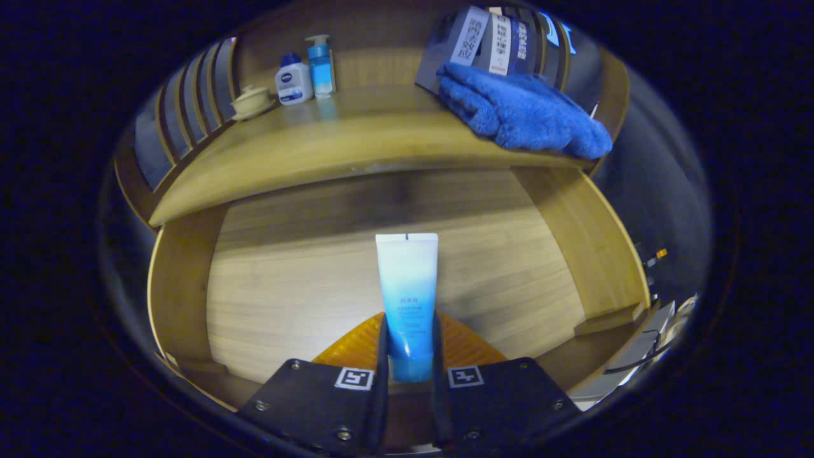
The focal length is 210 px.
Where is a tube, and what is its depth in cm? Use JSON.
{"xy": [407, 299], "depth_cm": 11.9}
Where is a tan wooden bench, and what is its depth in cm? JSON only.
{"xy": [304, 152], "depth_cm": 13.4}
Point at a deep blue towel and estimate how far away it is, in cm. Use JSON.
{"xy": [521, 111], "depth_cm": 11.2}
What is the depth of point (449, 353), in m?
0.083
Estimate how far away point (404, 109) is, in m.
0.194
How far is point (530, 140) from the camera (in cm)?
12.9
